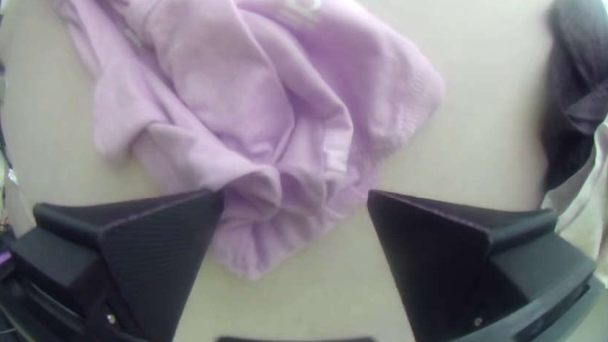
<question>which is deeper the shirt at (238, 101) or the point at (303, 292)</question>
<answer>the point at (303, 292)</answer>
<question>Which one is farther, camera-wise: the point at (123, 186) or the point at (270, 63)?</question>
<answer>the point at (123, 186)</answer>
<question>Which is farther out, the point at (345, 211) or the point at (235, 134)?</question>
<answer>the point at (345, 211)</answer>
